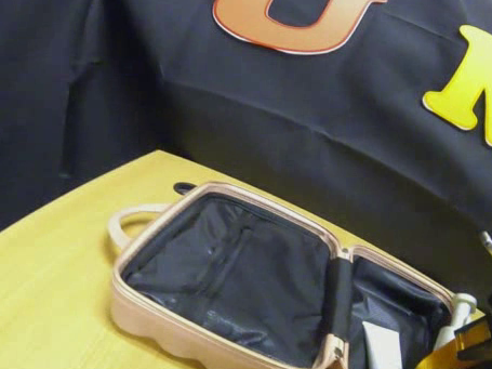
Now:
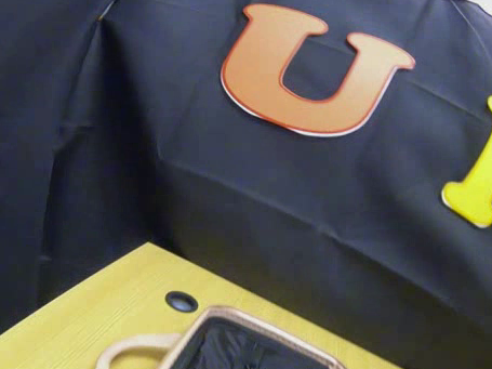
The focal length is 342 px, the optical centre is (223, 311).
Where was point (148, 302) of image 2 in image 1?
[156, 190]
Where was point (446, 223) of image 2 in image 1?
[429, 123]
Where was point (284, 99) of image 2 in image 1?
[270, 26]
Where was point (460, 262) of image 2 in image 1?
[446, 157]
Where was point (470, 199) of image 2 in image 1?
[451, 105]
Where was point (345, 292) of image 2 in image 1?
[339, 186]
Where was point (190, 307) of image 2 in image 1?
[192, 189]
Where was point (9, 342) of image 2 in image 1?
[36, 219]
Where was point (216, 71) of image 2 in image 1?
[208, 9]
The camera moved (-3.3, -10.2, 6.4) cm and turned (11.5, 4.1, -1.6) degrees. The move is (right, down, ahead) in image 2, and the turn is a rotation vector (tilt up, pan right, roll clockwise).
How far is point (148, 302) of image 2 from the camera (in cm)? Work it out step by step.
Match in image 1: (156, 190)
Lens distortion: too large to triangulate
Estimated depth ~ 47.0 cm
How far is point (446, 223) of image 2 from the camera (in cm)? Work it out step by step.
Match in image 1: (429, 123)
Lens distortion: too large to triangulate
Estimated depth ~ 46.5 cm
